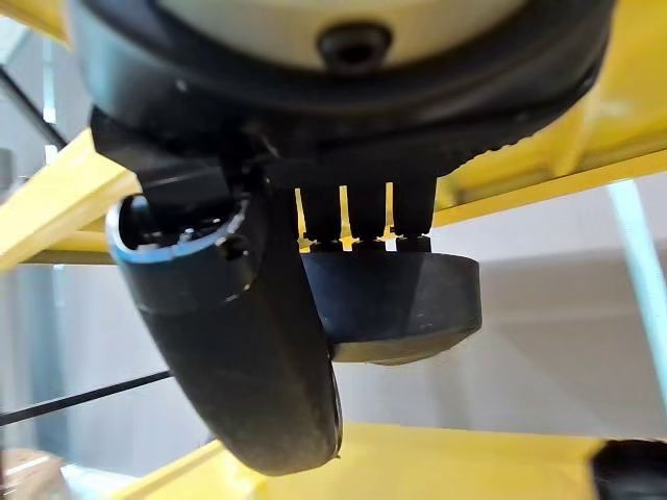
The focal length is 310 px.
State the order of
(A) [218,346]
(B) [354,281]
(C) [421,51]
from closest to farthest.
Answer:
1. (C) [421,51]
2. (A) [218,346]
3. (B) [354,281]

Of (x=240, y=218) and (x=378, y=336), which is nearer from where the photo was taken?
(x=240, y=218)

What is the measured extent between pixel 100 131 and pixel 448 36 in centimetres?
6.2

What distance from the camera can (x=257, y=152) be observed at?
6.0 cm

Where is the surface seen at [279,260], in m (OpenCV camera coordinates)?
(-0.012, 0.000, 0.069)

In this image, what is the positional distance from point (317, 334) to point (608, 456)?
425mm

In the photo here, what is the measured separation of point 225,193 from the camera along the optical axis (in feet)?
0.200

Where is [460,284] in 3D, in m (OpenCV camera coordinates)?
(0.040, 0.007, 0.098)

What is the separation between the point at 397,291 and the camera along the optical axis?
0.093 metres

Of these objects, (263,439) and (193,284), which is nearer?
(193,284)

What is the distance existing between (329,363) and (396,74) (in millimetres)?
71

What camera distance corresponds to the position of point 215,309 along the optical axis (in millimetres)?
64

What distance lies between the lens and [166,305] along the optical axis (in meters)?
0.063

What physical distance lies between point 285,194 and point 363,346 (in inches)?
1.84

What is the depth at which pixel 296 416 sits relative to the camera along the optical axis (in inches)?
3.20

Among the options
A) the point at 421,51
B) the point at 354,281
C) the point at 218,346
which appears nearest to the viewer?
the point at 421,51

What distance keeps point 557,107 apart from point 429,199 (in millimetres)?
61

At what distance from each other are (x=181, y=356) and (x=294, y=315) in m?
0.026

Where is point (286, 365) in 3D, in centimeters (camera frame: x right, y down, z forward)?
(-1.1, 2.4, 7.3)

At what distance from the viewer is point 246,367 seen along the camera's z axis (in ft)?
0.234

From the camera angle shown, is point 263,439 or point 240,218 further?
point 263,439

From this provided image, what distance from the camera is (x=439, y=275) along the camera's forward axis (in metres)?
0.097

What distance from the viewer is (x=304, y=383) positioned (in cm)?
7.8
